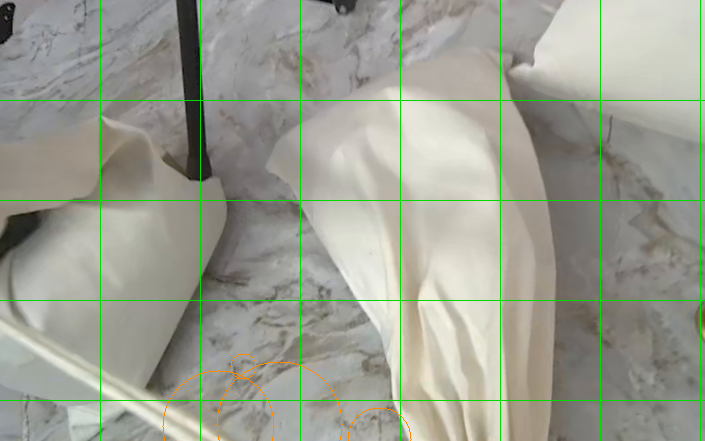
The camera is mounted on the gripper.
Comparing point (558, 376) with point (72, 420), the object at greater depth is point (72, 420).
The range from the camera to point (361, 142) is 334 millimeters.
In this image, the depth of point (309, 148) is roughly 375 millimeters.
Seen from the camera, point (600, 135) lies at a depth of 390 millimeters.
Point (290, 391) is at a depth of 386 millimeters.
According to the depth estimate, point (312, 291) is 416 millimeters from the camera.
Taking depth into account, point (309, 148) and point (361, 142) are 51 millimeters apart.
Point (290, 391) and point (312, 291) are 64 millimeters apart.
